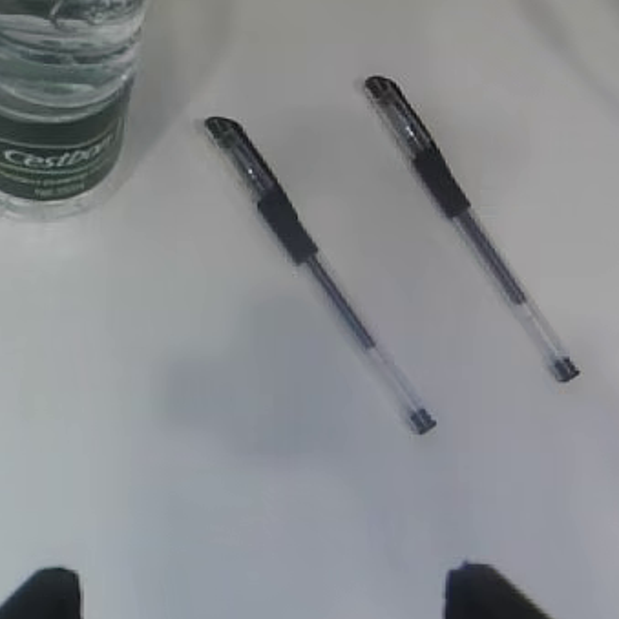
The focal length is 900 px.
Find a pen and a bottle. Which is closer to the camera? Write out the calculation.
Pen: at (274, 205), depth ≈ 35.5 cm
Bottle: at (39, 59), depth ≈ 24.2 cm
Depths: 24.2 < 35.5
Closer: bottle
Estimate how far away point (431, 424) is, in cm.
35.0
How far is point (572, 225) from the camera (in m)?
0.389
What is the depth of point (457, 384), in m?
0.360
